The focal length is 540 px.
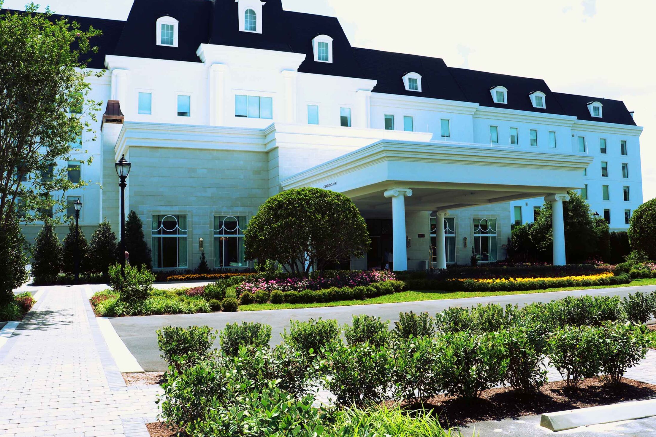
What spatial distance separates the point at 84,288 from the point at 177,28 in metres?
21.9

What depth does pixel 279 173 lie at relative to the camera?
30.5 m

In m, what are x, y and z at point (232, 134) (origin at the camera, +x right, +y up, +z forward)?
(-5.49, 4.82, 31.10)

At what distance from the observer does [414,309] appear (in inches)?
636

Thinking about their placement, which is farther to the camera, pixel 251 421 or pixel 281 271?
pixel 281 271

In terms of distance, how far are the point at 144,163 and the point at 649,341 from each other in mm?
26941

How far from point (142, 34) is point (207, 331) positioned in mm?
35692

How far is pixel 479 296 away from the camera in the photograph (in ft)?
65.0

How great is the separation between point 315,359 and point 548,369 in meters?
4.31

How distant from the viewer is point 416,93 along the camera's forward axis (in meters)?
47.3

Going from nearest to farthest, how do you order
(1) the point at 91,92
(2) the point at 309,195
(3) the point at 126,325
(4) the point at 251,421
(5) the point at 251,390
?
(4) the point at 251,421, (5) the point at 251,390, (3) the point at 126,325, (2) the point at 309,195, (1) the point at 91,92

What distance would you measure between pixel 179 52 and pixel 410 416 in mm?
37368

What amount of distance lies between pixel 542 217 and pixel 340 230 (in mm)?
22068

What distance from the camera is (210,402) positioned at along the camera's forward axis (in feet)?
15.3

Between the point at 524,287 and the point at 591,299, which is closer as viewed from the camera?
the point at 591,299

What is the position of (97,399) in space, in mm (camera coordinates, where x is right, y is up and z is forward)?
(-2911, -2281, 6773)

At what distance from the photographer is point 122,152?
32244mm

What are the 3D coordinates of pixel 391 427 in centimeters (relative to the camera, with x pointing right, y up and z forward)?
(49, -160, 416)

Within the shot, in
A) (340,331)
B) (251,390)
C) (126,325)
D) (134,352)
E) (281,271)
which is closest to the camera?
(251,390)

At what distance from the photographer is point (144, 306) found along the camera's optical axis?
1644 centimetres

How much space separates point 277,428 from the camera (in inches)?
145

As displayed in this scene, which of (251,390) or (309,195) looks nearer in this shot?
(251,390)

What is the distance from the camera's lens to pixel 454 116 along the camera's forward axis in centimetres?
4826
